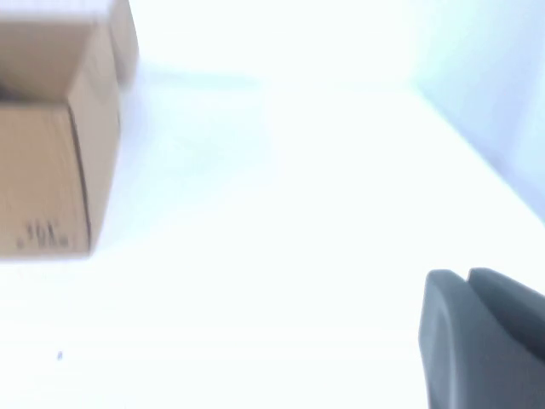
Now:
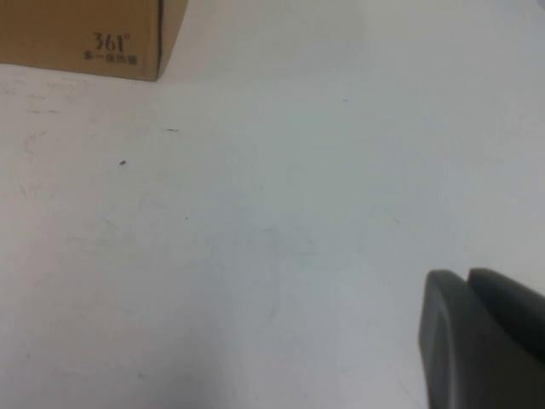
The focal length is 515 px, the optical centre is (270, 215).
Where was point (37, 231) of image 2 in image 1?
out of view
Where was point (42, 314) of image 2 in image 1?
out of view
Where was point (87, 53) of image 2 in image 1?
[19, 243]
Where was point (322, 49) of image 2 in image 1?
[243, 194]
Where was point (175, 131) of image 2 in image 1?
[110, 306]
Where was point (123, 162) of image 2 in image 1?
[60, 354]
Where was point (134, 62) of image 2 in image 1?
[66, 243]
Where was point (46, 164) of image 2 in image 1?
out of view
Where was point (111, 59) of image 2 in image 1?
[43, 244]
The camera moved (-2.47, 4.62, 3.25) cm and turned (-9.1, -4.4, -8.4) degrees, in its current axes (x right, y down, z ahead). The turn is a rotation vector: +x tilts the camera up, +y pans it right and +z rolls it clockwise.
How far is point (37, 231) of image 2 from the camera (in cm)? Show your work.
Match in image 1: out of view, so can't triangulate
Depth by eye ≈ 27.0 cm
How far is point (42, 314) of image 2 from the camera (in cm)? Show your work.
Match in image 1: out of view, so can't triangulate
Depth by eye ≈ 23.5 cm
